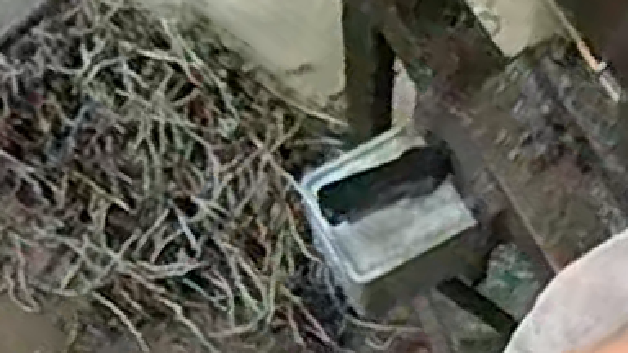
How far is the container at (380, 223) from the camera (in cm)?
69.8
